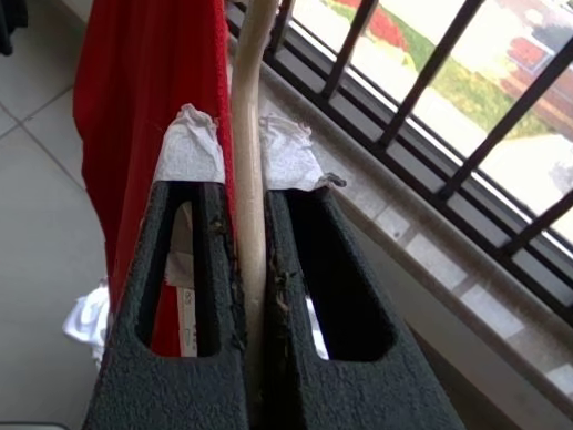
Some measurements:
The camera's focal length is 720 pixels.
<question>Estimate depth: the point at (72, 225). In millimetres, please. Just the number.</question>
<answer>1296</answer>
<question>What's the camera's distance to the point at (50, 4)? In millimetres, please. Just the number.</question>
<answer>1469</answer>
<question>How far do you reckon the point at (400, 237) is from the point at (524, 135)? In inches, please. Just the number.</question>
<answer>10.5</answer>
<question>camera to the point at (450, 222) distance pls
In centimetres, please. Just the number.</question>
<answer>116.3</answer>
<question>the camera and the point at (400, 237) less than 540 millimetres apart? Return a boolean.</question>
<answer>False</answer>
